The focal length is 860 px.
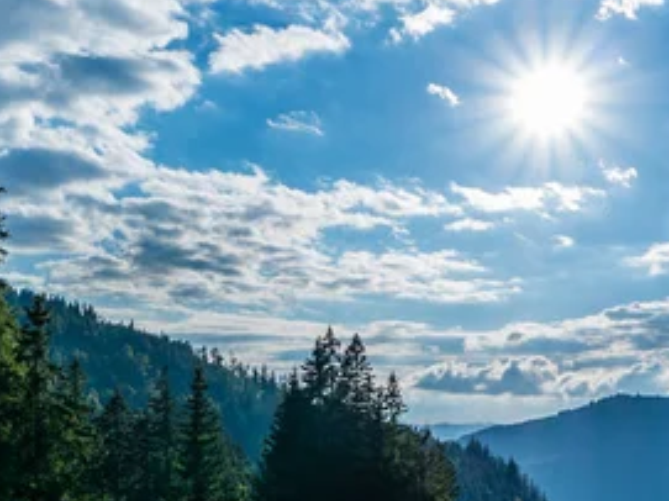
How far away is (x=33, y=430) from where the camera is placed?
140ft

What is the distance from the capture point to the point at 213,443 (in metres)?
60.6

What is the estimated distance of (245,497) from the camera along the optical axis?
225ft

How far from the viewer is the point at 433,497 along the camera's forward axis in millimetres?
69573

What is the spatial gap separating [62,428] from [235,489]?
2718 centimetres

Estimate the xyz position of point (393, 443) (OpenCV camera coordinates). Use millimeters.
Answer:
(4529, 15129, 66397)

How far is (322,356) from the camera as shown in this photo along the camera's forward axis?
223 ft

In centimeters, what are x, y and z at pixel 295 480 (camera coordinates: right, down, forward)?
(-304, 1739, 6347)

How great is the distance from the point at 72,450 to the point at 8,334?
9.44 metres

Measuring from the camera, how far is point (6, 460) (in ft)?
126

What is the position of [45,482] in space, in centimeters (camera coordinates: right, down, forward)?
(-1493, 1200, 4256)

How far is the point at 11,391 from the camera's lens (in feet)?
127

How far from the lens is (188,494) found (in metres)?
60.1

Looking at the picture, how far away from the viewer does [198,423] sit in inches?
2395
